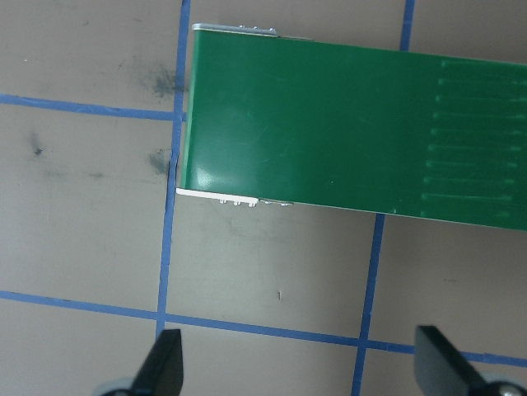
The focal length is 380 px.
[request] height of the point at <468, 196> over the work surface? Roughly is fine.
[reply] ~7 cm.
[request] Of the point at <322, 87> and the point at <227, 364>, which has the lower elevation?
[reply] The point at <227, 364>.
